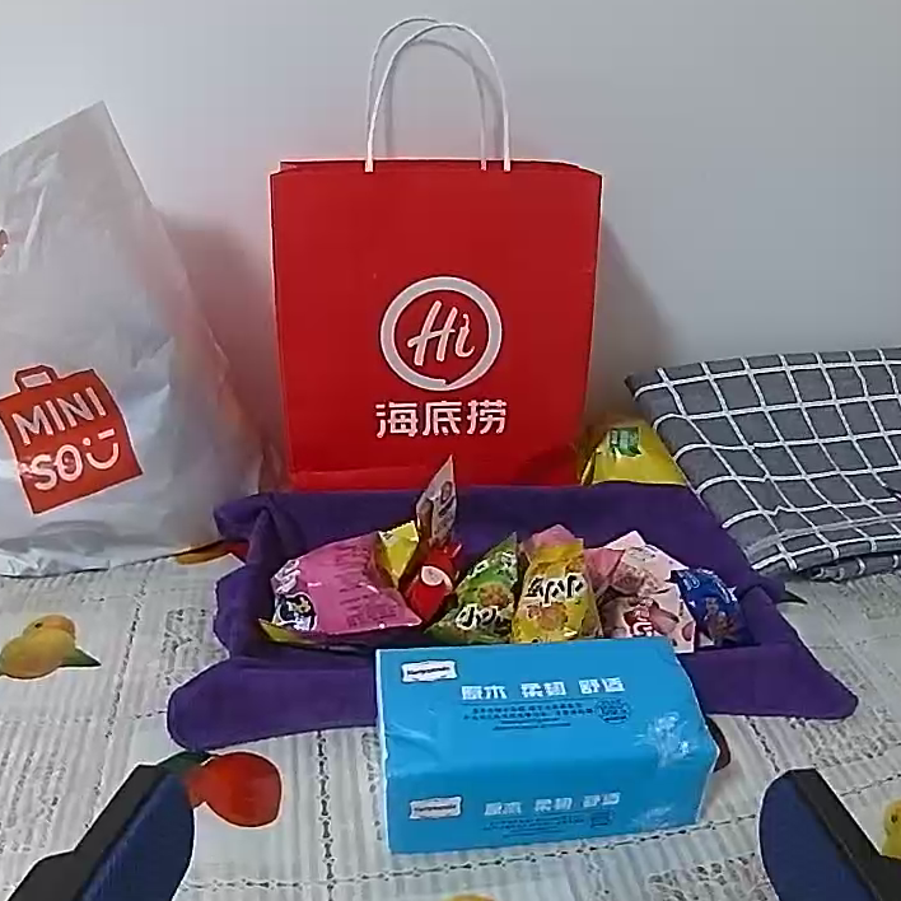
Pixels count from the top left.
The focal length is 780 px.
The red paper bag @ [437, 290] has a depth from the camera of 507 millimetres.
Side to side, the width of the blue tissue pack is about 97 millimetres.
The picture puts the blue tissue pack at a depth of 335 millimetres.
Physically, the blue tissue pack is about 150 millimetres in length.
